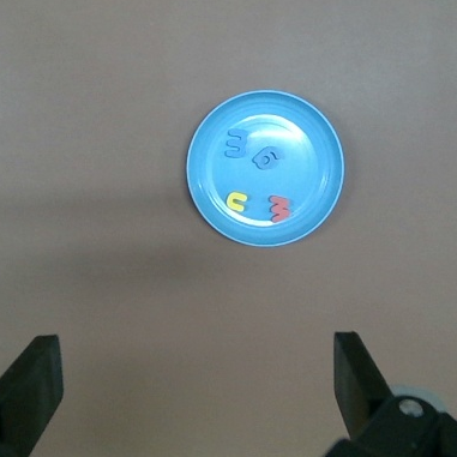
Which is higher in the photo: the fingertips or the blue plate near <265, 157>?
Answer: The blue plate near <265, 157> is higher in the photo.
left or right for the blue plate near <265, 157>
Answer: Right, judging by the image.
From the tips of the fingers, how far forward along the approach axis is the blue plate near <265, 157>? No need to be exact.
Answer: Roughly 17 inches.
